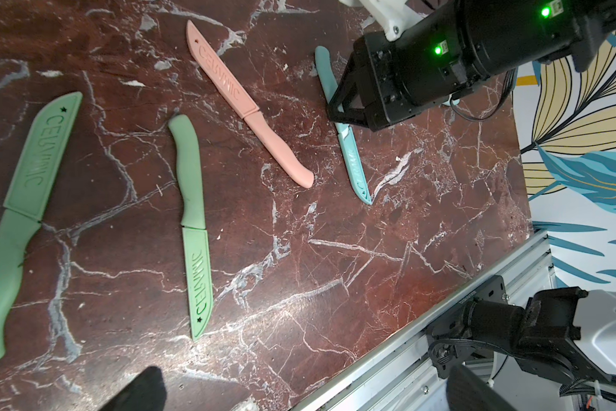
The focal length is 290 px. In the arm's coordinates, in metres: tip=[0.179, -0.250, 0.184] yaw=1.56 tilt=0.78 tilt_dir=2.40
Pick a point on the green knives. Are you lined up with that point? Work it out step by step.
Green knives: pixel (194, 224)
Going straight down, the gripper lands at: (191, 295)
Gap right in the picture ≈ 0.000 m
Gap up in the picture ≈ 0.054 m
Picture right, in the arm's axes = (cos(yaw), sin(yaw)) = (cos(1.56), sin(1.56)) = (0.011, 1.000)
Picture up, in the arm's axes = (-sin(yaw), cos(yaw)) = (-1.000, 0.011)
Move = gap right · picture right + gap up · picture up = 0.000 · (0.011, 1.000) + 0.054 · (-1.000, 0.011) = (-0.054, 0.001) m
New position = tip + move = (0.179, -0.250) + (-0.054, 0.001) = (0.125, -0.249) m
Distance to move = √((-0.054)² + 0.001²) = 0.054 m
Lined up (within 0.02 m)? 0.054 ≥ 0.02, so no
